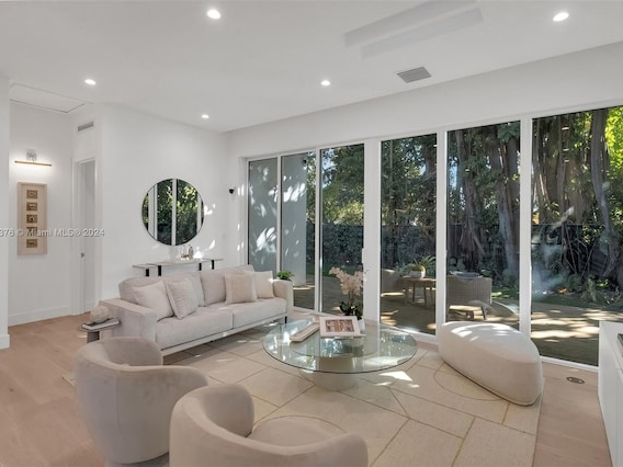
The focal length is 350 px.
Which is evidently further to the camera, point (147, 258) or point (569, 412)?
point (147, 258)

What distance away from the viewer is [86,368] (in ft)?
5.46

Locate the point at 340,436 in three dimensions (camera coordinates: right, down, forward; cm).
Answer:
(10, 72, 123)

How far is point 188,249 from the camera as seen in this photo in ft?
18.3

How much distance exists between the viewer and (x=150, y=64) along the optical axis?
3514 millimetres

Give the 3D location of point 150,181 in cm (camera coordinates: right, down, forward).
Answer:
(-238, -77, 515)

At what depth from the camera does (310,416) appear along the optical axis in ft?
8.29

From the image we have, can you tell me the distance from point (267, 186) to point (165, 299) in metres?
2.95

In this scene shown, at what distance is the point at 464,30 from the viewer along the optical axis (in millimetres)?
2839

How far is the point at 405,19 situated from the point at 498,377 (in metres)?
2.95

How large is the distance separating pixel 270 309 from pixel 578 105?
3868mm

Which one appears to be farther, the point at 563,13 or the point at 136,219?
the point at 136,219

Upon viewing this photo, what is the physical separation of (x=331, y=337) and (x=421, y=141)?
107 inches

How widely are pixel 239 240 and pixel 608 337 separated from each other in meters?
5.10

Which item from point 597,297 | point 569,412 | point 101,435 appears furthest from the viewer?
point 597,297

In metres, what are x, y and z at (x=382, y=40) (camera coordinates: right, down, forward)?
(0.62, -1.70, 3.03)

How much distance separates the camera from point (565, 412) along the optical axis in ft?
8.44

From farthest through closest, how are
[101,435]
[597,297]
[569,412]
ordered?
[597,297] → [569,412] → [101,435]

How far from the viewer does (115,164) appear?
4.74 meters

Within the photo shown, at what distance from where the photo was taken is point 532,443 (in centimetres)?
220

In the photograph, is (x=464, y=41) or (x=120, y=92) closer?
(x=464, y=41)

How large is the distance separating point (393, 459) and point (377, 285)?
268cm

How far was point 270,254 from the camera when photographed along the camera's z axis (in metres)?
5.94
